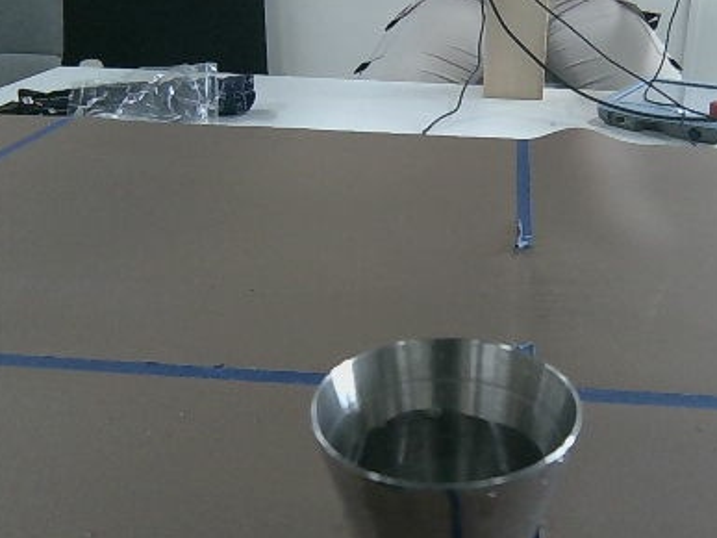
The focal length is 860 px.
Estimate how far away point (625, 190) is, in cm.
62.5
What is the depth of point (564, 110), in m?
1.275
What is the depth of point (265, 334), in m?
0.413
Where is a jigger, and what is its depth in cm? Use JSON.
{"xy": [447, 435], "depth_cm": 16.9}
